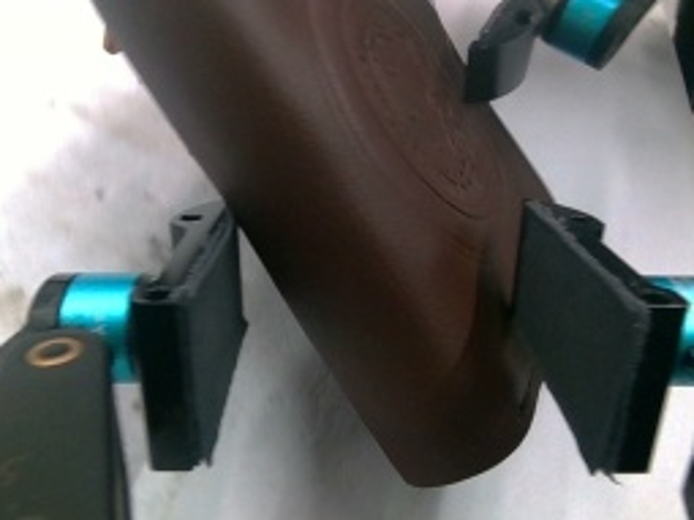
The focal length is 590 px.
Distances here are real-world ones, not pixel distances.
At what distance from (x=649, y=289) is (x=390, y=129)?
45 millimetres

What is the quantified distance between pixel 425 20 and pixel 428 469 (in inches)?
3.48

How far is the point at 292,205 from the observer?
3.48 inches

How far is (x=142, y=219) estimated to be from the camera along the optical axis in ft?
0.43

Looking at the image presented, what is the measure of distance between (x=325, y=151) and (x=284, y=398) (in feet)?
0.18

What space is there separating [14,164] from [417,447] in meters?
0.10

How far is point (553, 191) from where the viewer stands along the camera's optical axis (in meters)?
0.19

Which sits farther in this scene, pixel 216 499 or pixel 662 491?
pixel 662 491

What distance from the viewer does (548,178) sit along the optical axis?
0.19 metres

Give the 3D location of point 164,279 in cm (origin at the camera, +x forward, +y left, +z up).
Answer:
(7.5, 2.3, -0.2)

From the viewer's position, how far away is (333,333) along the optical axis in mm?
93

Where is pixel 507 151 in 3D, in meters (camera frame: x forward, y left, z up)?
(0.134, -0.036, 0.025)

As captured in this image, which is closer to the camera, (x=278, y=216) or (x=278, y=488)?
(x=278, y=216)

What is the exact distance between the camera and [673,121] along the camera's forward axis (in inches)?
9.52

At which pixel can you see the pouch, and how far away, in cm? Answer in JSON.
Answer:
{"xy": [363, 186], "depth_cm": 8.8}

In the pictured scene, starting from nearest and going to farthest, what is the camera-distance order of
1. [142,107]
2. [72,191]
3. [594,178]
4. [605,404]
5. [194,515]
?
[605,404] → [194,515] → [72,191] → [142,107] → [594,178]

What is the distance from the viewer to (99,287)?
0.08 m

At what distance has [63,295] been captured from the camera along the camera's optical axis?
7.6cm
